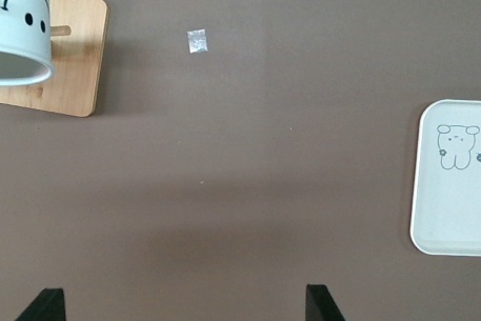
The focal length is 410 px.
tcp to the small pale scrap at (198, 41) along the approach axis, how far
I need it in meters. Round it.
0.41
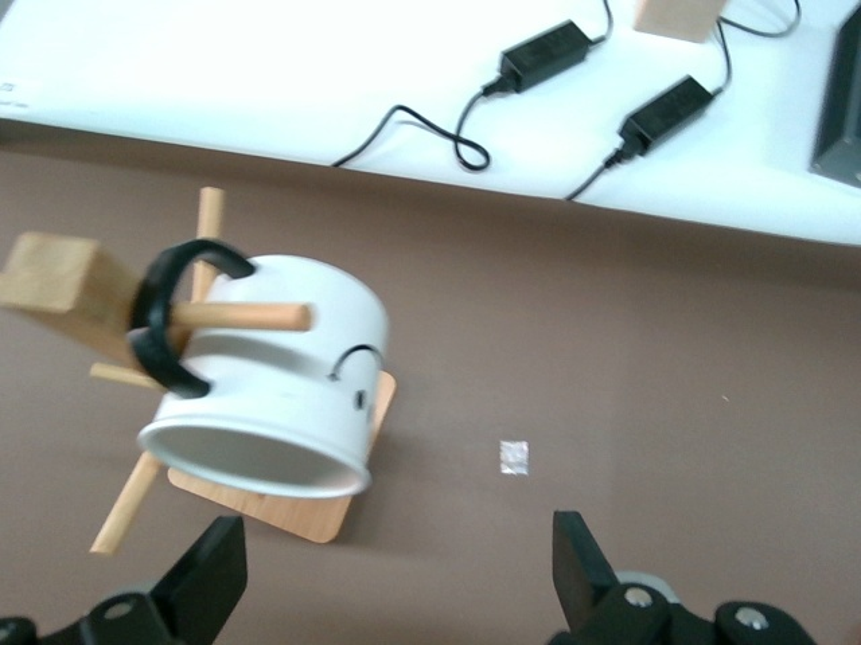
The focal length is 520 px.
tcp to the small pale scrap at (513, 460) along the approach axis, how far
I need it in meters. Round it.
0.31
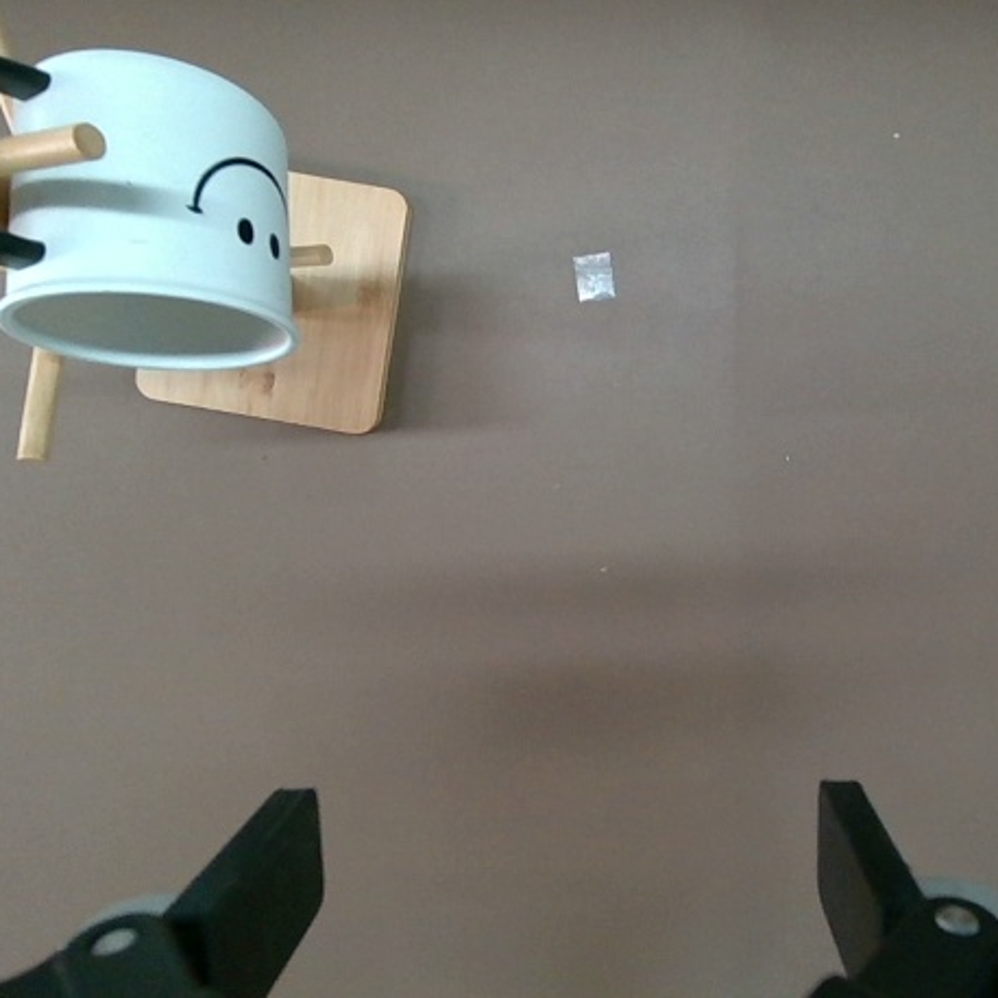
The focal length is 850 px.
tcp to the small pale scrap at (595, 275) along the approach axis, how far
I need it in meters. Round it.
0.41
